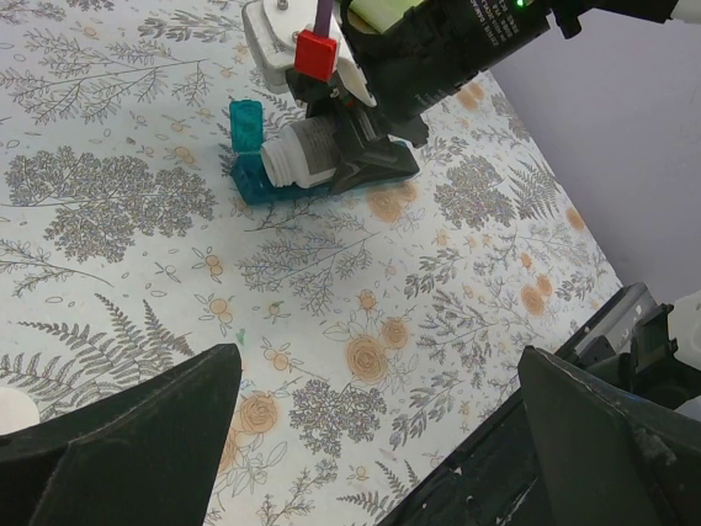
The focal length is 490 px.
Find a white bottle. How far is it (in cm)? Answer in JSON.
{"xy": [302, 157], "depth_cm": 36.2}
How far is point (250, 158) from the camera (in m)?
0.392
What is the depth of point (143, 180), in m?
0.353
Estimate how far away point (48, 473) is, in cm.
6.6
